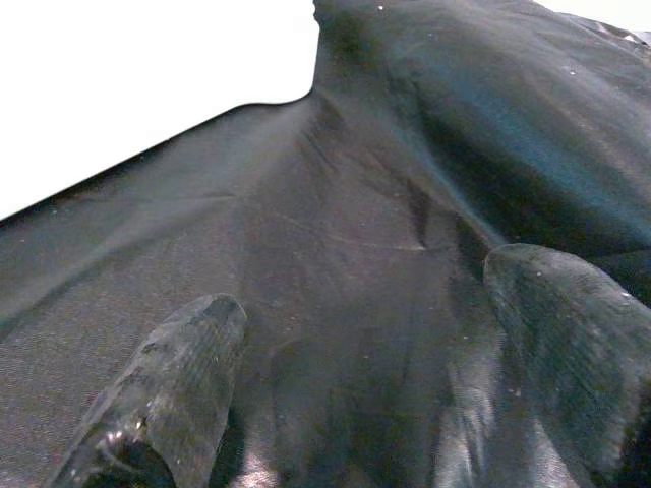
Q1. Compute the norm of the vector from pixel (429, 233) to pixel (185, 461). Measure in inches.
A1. Around 5 in

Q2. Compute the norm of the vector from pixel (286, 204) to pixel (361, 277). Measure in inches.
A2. Around 2 in

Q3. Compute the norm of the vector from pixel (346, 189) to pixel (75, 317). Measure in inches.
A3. Around 5 in

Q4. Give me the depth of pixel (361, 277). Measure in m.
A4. Around 0.16 m

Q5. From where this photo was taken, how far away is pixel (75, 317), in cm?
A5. Around 12 cm

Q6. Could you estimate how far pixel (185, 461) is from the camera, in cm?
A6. Around 7 cm

